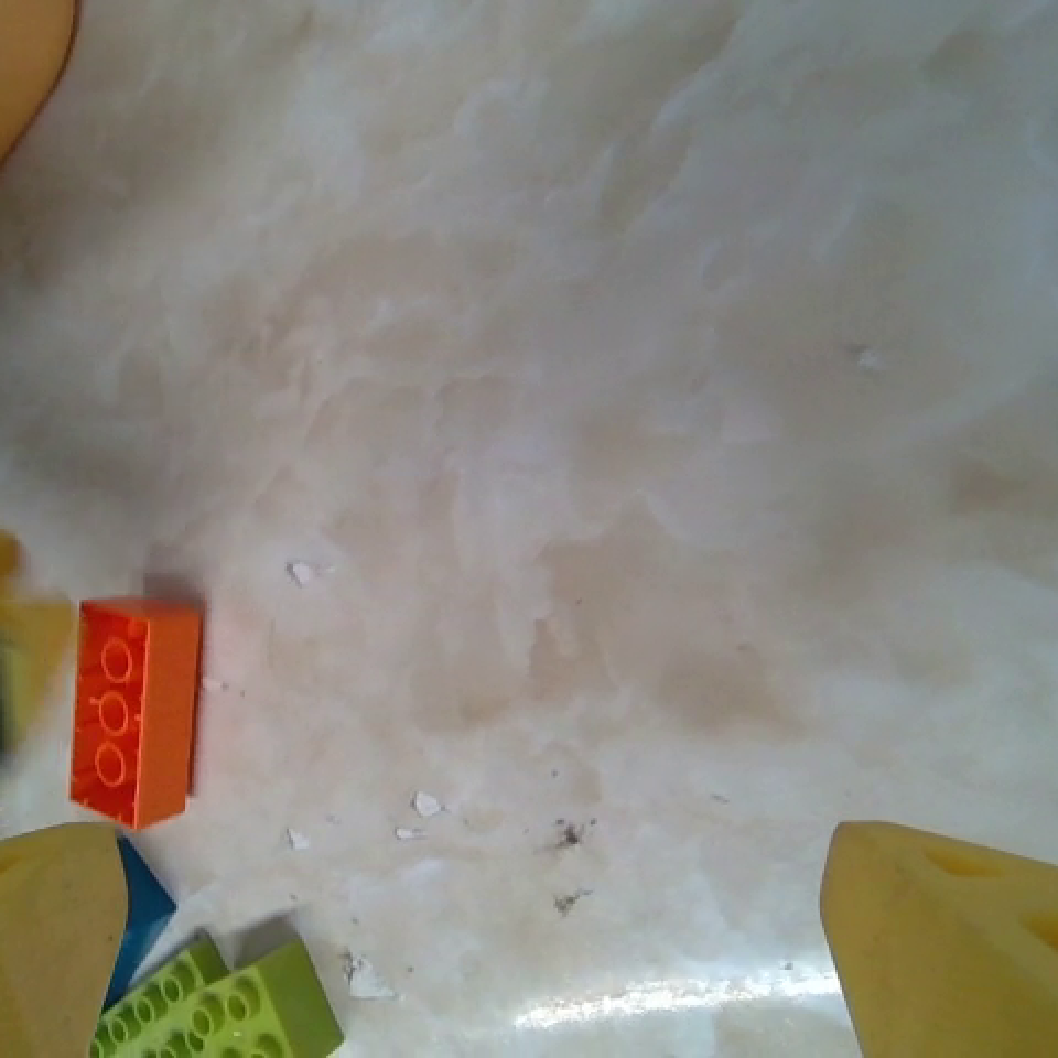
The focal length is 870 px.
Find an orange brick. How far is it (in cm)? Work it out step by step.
Pixel: (137, 677)
Edges: (128, 825), (141, 600)
Span in pixels = √((141 − 128)² + (825 − 600)²) = 225 px
Actual span ≈ 6.7 cm
Depth = focal length × actual span ÷ span in pixels = 870 × 6.7 ÷ 225 = 25.9 cm
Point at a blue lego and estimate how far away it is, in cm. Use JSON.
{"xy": [150, 904], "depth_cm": 27.3}
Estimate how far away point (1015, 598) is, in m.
0.163
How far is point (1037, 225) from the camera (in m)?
0.159
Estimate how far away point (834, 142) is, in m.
0.175
